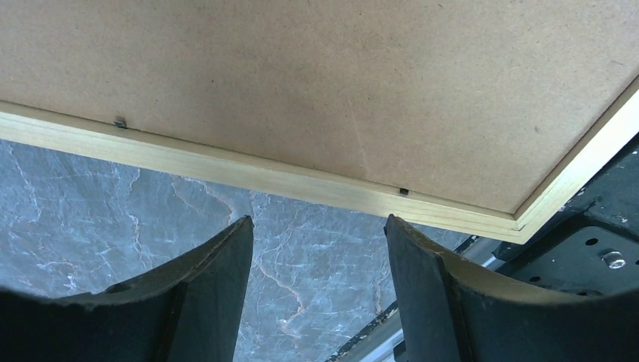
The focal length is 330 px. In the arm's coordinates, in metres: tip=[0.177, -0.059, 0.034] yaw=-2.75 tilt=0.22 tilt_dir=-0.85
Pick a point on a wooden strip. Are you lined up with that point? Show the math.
Wooden strip: at (43, 128)
Going straight down, the gripper lands at: (322, 201)
Error right in the image ≈ -0.120 m
Error up in the image ≈ 0.040 m
Image right, in the arm's axes = (cos(yaw), sin(yaw)) = (cos(-2.75), sin(-2.75)) = (-0.924, -0.382)
Image up, in the arm's axes = (-sin(yaw), cos(yaw)) = (0.382, -0.924)
Move = error right · image right + error up · image up = -0.120 · (-0.924, -0.382) + 0.040 · (0.382, -0.924) = (0.126, 0.009) m
New position = tip + move = (0.177, -0.059) + (0.126, 0.009) = (0.303, -0.050) m
Length of the move = √(0.126² + 0.009²) = 0.126 m
Lined up (within 0.02 m)? 0.126 ≥ 0.02, so no
